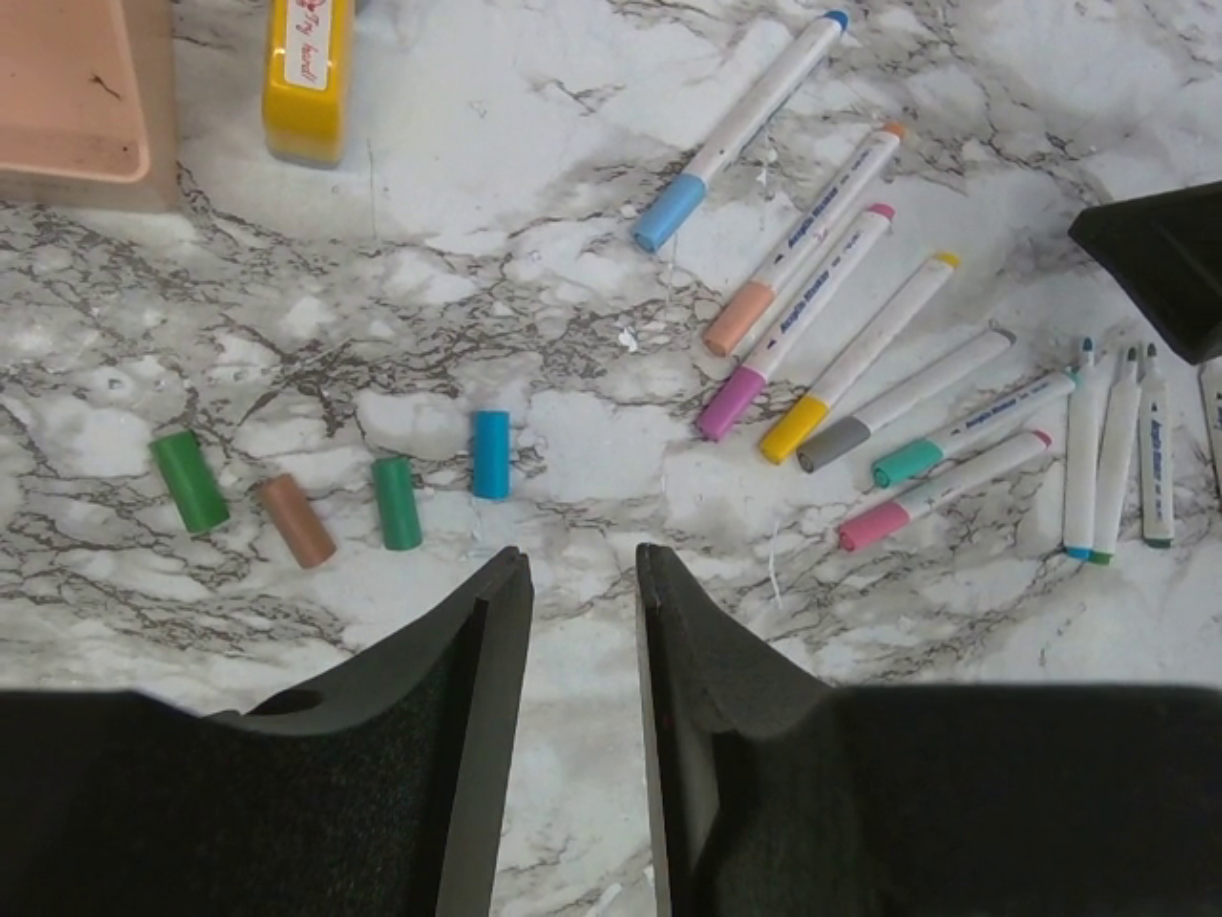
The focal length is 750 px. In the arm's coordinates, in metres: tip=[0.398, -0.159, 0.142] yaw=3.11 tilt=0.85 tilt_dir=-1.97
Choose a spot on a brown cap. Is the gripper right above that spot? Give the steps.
Brown cap: pixel (281, 497)
Going straight down, the gripper lands at: (461, 488)
Gap right in the image ≈ -0.058 m
Gap up in the image ≈ 0.001 m
Image right, in the arm's axes = (cos(yaw), sin(yaw)) = (cos(3.11), sin(3.11)) = (-1.000, 0.032)
Image up, in the arm's axes = (-sin(yaw), cos(yaw)) = (-0.032, -1.000)
Move = gap right × image right + gap up × image up = -0.058 × (-1.000, 0.032) + 0.001 × (-0.032, -1.000) = (0.058, -0.003) m
New position = tip + move = (0.398, -0.159) + (0.058, -0.003) = (0.456, -0.162) m
Length of the move = √(0.058² + (-0.003)²) = 0.058 m
Lined up (within 0.02 m)? 0.058 ≥ 0.02, so no
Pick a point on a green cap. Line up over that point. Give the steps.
Green cap: pixel (392, 472)
Going straight down, the gripper lands at: (461, 488)
Gap right in the image ≈ -0.024 m
Gap up in the image ≈ 0.008 m
Image right, in the arm's axes = (cos(yaw), sin(yaw)) = (cos(3.11), sin(3.11)) = (-1.000, 0.032)
Image up, in the arm's axes = (-sin(yaw), cos(yaw)) = (-0.032, -1.000)
Move = gap right × image right + gap up × image up = -0.024 × (-1.000, 0.032) + 0.008 × (-0.032, -1.000) = (0.024, -0.009) m
New position = tip + move = (0.398, -0.159) + (0.024, -0.009) = (0.422, -0.168) m
Length of the move = √(0.024² + (-0.009)²) = 0.026 m
Lined up before the move (within 0.02 m)? 0.026 ≥ 0.02, so no
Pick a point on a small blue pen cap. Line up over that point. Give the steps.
Small blue pen cap: pixel (489, 486)
Going straight down, the gripper lands at: (461, 488)
Gap right in the image ≈ 0.009 m
Gap up in the image ≈ 0.002 m
Image right, in the arm's axes = (cos(yaw), sin(yaw)) = (cos(3.11), sin(3.11)) = (-1.000, 0.032)
Image up, in the arm's axes = (-sin(yaw), cos(yaw)) = (-0.032, -1.000)
Move = gap right × image right + gap up × image up = 0.009 × (-1.000, 0.032) + 0.002 × (-0.032, -1.000) = (-0.009, -0.002) m
New position = tip + move = (0.398, -0.159) + (-0.009, -0.002) = (0.389, -0.161) m
Length of the move = √((-0.009)² + (-0.002)²) = 0.009 m
Lined up before the move (within 0.02 m)? 0.009 < 0.02, so yes
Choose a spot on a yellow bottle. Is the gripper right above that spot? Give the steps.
Yellow bottle: pixel (308, 71)
Going straight down, the gripper lands at: (461, 488)
Gap right in the image ≈ -0.046 m
Gap up in the image ≈ 0.115 m
Image right, in the arm's axes = (cos(yaw), sin(yaw)) = (cos(3.11), sin(3.11)) = (-1.000, 0.032)
Image up, in the arm's axes = (-sin(yaw), cos(yaw)) = (-0.032, -1.000)
Move = gap right × image right + gap up × image up = -0.046 × (-1.000, 0.032) + 0.115 × (-0.032, -1.000) = (0.042, -0.116) m
New position = tip + move = (0.398, -0.159) + (0.042, -0.116) = (0.440, -0.275) m
Length of the move = √(0.042² + (-0.116)²) = 0.123 m
Lined up (within 0.02 m)? 0.123 ≥ 0.02, so no
